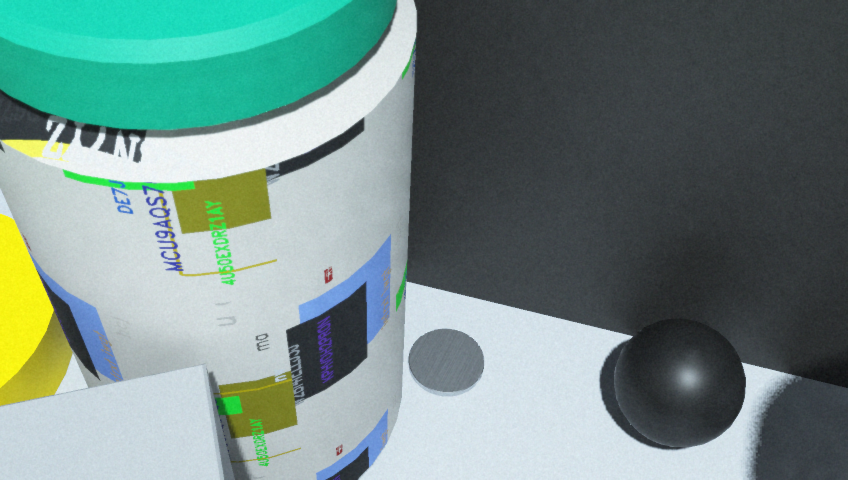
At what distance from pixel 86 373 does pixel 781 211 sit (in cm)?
14.8

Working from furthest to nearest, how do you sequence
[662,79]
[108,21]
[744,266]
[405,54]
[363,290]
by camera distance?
[744,266]
[662,79]
[363,290]
[405,54]
[108,21]

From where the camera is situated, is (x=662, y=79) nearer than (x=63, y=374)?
Yes

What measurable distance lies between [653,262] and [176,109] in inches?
5.58

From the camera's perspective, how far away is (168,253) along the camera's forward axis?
0.14 meters

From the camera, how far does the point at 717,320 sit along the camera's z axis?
0.24m

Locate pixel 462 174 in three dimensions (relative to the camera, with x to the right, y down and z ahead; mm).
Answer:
(9, -15, 228)

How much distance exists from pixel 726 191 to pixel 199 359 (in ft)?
0.39

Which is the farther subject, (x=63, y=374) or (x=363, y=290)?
(x=63, y=374)

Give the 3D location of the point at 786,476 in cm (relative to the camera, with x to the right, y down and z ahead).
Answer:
(8.7, 5.7, 23.3)

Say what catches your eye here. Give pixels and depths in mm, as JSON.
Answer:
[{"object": "coin", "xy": [446, 362], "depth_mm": 247}]

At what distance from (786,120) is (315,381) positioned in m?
0.10

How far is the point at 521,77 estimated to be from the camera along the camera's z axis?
20.2 centimetres

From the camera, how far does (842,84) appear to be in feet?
0.60

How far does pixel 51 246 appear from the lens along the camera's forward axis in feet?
0.49

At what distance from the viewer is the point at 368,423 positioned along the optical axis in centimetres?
20.8

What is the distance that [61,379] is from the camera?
24.1 centimetres

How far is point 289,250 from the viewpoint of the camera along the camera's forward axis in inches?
5.79
